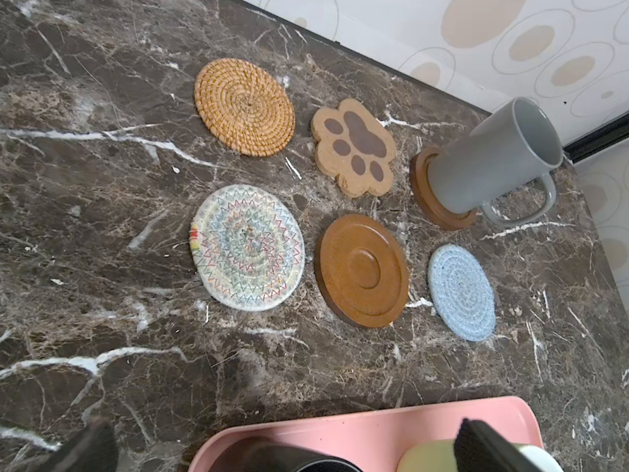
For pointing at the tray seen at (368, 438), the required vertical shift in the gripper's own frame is down.
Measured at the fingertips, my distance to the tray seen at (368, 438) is 9.4 inches.
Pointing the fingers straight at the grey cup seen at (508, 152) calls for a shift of 9.0 inches right and 0.4 inches up.
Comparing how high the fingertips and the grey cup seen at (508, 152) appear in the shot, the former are lower.
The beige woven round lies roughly 12.5 inches from the fingertips.
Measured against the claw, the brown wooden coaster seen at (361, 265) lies right.
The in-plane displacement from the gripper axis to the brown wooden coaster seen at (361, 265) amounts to 3.1 inches right and 3.3 inches down.
